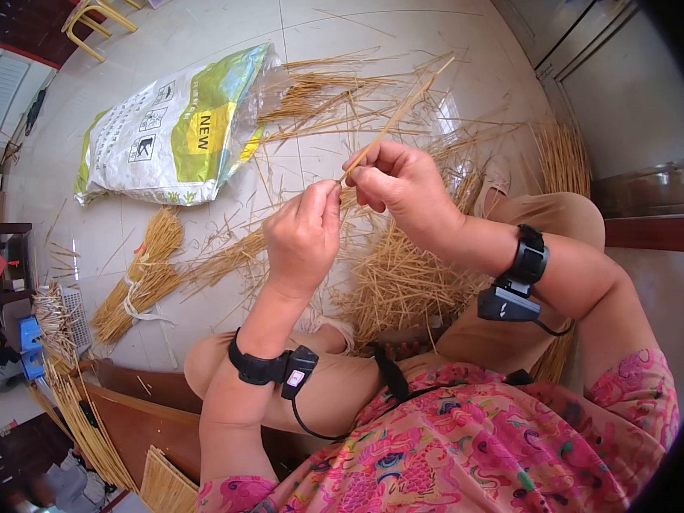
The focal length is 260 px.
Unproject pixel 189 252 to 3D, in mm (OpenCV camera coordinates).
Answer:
(-489, -12, 749)

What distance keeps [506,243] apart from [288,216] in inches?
8.01

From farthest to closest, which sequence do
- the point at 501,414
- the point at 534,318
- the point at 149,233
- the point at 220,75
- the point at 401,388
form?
the point at 149,233 > the point at 220,75 > the point at 401,388 > the point at 534,318 > the point at 501,414

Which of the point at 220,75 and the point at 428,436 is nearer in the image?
the point at 428,436

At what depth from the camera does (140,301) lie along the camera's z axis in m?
0.693

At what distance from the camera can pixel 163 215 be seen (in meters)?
0.675

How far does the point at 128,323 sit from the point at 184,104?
823 millimetres

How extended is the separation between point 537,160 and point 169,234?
3.787ft

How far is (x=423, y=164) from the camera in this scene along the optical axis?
0.221 metres

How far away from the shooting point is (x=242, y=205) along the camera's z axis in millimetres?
726

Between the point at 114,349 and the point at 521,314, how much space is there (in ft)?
4.680

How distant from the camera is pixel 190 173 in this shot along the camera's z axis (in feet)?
2.098

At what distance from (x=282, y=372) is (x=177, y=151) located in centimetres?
70.2

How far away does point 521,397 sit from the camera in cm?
19.1

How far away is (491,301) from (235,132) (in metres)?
0.728

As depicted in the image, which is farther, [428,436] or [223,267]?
[223,267]

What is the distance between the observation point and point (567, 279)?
0.191 meters

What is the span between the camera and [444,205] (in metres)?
0.219

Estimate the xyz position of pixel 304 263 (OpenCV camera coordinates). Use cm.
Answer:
(-3.5, 0.7, 24.4)

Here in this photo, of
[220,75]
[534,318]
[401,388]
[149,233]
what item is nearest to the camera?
[534,318]

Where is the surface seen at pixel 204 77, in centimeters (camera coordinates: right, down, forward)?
(-41.0, -55.2, 58.5)

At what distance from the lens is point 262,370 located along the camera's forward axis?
0.265m

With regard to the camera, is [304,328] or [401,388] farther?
[304,328]
